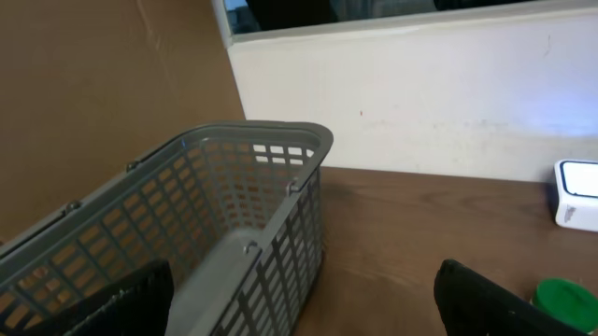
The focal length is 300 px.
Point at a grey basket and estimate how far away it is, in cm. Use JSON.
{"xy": [208, 206], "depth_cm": 60.2}
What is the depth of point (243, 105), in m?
0.873
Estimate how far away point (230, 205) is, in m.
0.630
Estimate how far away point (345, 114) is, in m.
0.779
